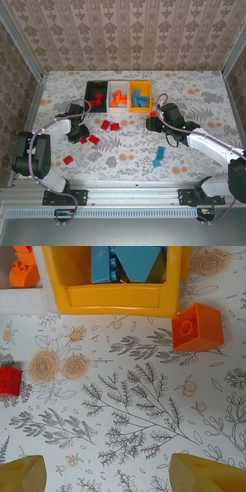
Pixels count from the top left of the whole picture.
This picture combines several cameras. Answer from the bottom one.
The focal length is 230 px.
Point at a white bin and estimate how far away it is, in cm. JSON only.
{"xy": [3, 296], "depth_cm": 25.8}
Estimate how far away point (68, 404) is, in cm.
24.3
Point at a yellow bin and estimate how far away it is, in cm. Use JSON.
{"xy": [115, 300], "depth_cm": 21.0}
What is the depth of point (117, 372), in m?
0.232
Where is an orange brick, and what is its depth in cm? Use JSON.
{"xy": [197, 326], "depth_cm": 18.5}
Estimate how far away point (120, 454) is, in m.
0.211
